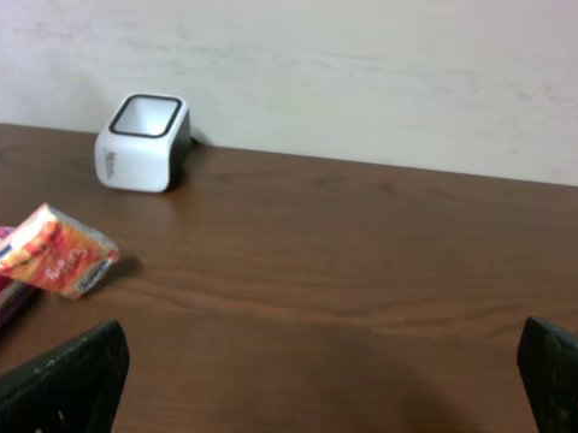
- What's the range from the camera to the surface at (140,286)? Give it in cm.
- 34.4 centimeters.
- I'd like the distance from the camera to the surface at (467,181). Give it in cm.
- 55.8 centimeters.
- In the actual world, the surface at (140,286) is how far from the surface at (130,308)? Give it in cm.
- 2.6 centimeters.
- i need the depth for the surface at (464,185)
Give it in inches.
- 21.3 inches.
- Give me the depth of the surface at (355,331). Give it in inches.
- 12.2 inches.
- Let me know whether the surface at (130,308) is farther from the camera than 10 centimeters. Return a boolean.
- True
